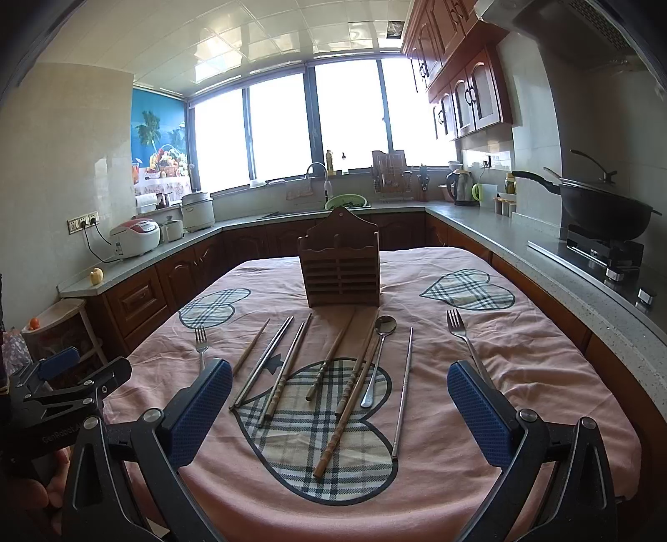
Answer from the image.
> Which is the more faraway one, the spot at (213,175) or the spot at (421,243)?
spot at (213,175)
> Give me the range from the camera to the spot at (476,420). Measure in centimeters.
7
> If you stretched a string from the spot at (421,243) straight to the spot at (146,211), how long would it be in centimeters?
190
